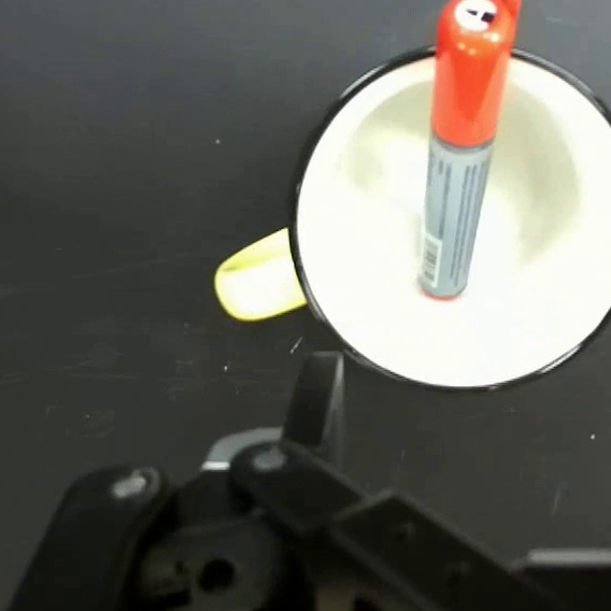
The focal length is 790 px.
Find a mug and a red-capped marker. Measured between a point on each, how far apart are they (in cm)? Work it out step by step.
Mug: pixel (486, 338), depth ≈ 21.7 cm
Red-capped marker: pixel (477, 29), depth ≈ 17.4 cm
Gap in the image plane ≈ 7.1 cm
Depth gap = 21.7 - 17.4 = 4.3 cm
Straight-line distance = √(gap in the image plane² + depth gap²) = √(7.1² + 4.3²) = 8.3 cm
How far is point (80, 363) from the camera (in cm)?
31.2
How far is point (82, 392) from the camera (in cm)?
31.6
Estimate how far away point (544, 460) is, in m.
0.332
